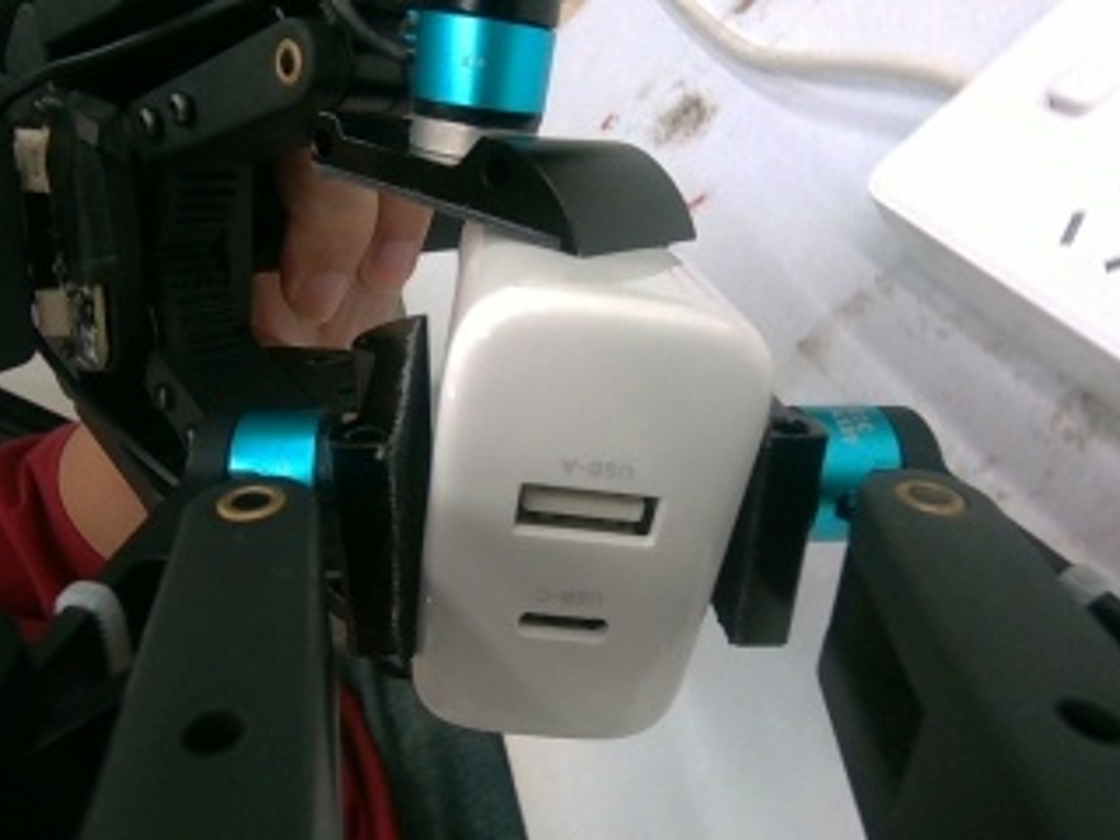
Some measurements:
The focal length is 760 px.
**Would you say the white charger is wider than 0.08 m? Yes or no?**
No.

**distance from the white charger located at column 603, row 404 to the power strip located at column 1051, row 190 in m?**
Roughly 0.149 m.

